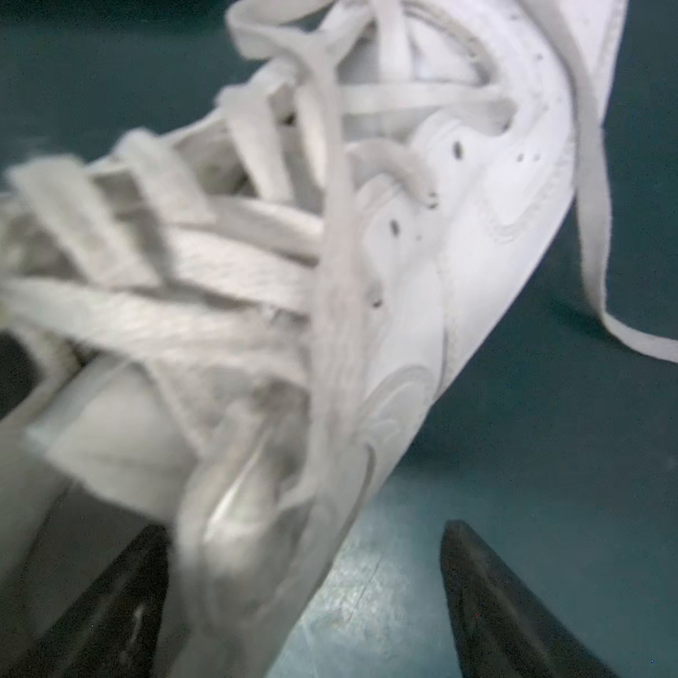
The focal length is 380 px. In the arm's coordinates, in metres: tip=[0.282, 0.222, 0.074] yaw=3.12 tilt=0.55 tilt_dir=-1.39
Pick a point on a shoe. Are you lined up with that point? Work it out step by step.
Shoe: at (282, 264)
Spot straight below the gripper: (314, 476)
Error right in the picture: about 0.002 m
Error up in the picture: about 0.060 m
Picture right, in the arm's axes = (cos(yaw), sin(yaw)) = (cos(3.12), sin(3.12)) = (-1.000, 0.022)
Picture up, in the arm's axes = (-sin(yaw), cos(yaw)) = (-0.022, -1.000)
Move = error right * picture right + error up * picture up = 0.002 * (-1.000, 0.022) + 0.060 * (-0.022, -1.000) = (-0.003, -0.060) m
Target = tip + move = (0.282, 0.222) + (-0.003, -0.060) = (0.279, 0.162) m
Distance to move = sqrt((-0.003)^2 + (-0.060)^2) = 0.060 m
Lined up (within 0.02 m)? 0.060 >= 0.02, so no
